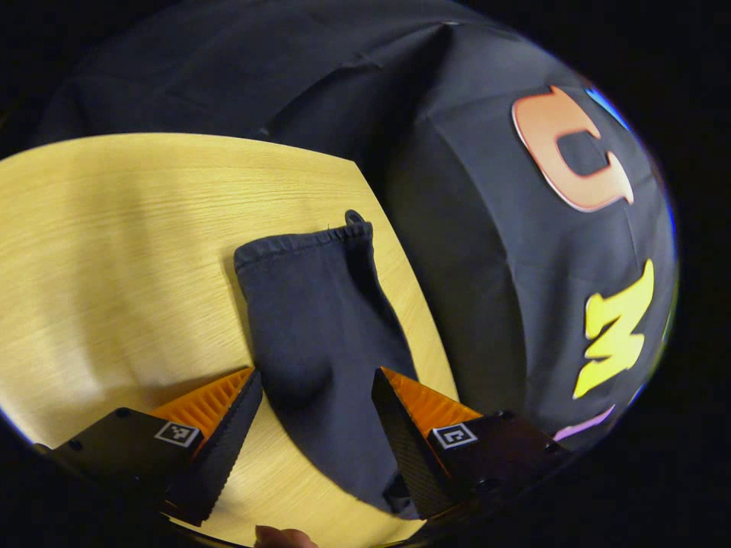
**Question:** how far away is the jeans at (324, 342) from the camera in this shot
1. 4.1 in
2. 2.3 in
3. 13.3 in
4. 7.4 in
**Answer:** 4

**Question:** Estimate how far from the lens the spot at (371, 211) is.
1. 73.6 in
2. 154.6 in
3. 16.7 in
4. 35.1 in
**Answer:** 3

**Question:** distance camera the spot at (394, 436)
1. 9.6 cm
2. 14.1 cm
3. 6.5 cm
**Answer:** 1

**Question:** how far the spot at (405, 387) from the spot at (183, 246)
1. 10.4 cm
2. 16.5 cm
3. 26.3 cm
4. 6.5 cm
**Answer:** 2

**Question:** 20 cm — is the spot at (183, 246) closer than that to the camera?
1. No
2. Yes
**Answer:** 2

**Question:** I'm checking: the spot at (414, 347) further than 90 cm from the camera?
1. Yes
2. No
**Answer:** 2

